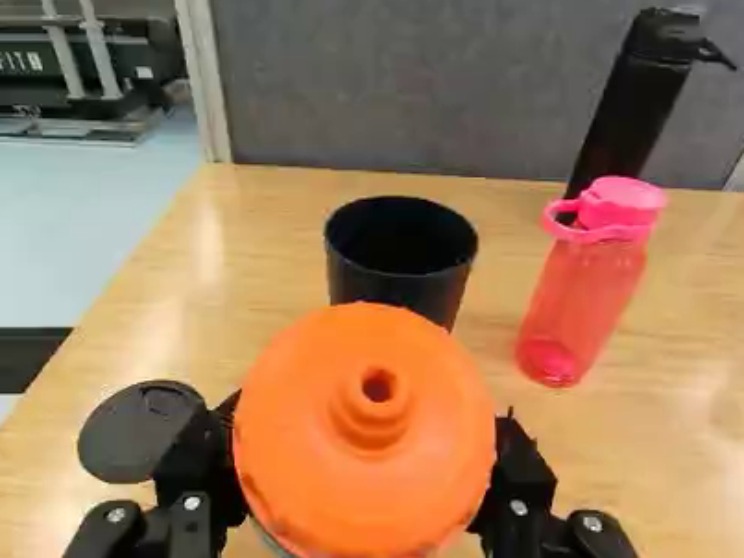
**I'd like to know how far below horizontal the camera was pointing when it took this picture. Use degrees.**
37

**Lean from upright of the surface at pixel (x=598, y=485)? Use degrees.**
90

